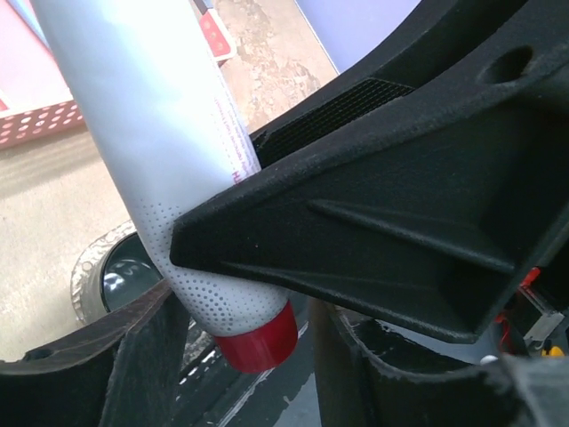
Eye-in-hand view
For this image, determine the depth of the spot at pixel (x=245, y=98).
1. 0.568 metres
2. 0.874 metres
1.
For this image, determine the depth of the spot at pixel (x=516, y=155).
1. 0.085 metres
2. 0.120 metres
1.
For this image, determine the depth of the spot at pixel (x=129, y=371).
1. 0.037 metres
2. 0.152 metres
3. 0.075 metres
3.
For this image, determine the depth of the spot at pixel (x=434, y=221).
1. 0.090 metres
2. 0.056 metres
1.
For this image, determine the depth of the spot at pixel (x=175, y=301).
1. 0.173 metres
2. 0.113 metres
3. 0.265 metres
2.
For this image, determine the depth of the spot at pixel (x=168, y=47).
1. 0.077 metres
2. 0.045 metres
1.
